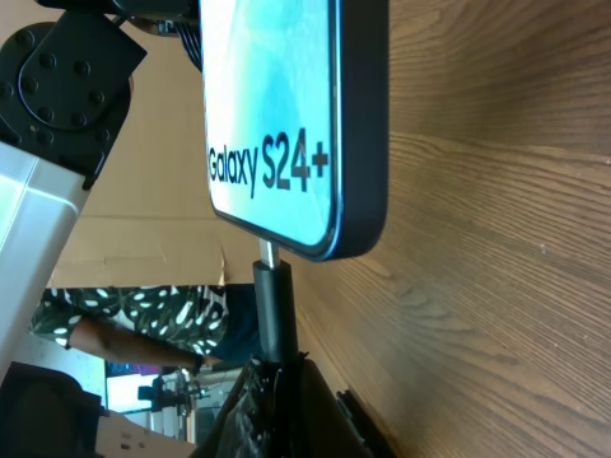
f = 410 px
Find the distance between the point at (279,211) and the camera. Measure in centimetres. 6.8 centimetres
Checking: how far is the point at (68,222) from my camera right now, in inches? 8.5 inches
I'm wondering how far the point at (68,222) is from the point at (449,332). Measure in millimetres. 342 millimetres
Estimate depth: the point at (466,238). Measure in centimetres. 38.4 centimetres
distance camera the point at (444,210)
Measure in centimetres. 41.1 centimetres
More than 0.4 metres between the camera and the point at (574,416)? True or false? False
